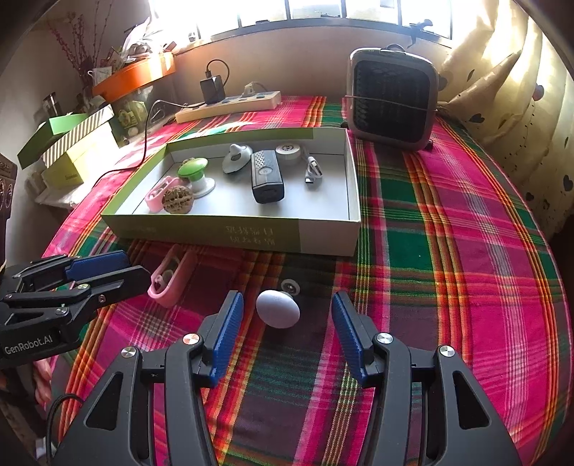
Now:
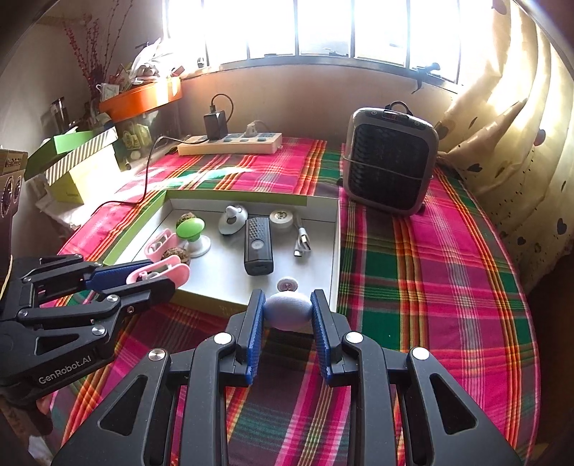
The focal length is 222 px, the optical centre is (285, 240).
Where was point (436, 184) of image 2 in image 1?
[441, 130]
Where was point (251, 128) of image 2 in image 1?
[248, 88]
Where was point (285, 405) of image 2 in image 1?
[311, 341]
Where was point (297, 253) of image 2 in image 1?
[308, 180]
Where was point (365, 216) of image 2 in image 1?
[374, 150]
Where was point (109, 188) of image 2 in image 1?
[108, 163]
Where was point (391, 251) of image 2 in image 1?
[406, 179]
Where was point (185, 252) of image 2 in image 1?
[188, 189]
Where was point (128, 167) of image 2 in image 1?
[126, 142]
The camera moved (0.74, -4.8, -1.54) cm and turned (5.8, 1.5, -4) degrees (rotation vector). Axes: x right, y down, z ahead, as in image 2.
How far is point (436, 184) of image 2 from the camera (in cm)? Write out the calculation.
Match in image 1: (441, 130)
Lens distortion: too large to triangulate
Depth by eye ~ 35.1 cm
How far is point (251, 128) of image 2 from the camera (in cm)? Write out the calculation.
Match in image 1: (248, 88)
Lens distortion: too large to triangulate
Depth by eye ~ 44.8 cm
